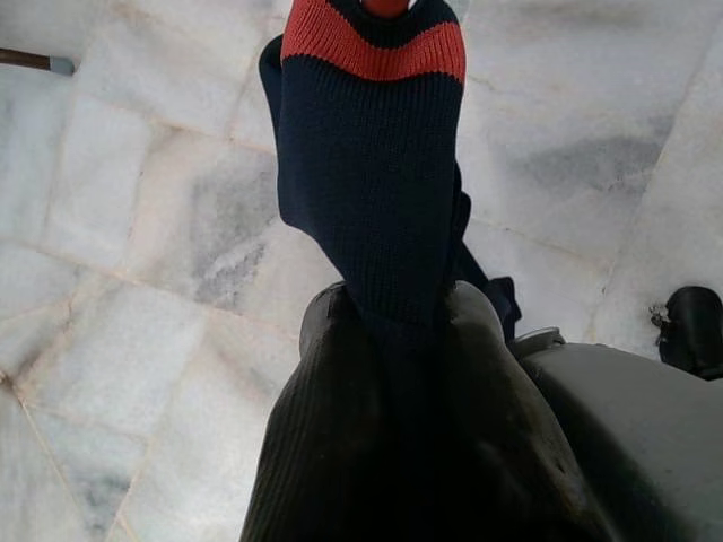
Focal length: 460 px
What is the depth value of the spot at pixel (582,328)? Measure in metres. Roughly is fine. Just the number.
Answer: 0.61
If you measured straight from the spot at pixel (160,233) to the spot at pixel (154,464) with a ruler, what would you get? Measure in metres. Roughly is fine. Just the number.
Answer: 0.35
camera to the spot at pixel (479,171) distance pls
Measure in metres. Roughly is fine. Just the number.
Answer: 0.62
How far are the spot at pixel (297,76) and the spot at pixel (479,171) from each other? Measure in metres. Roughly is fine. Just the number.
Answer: 0.57
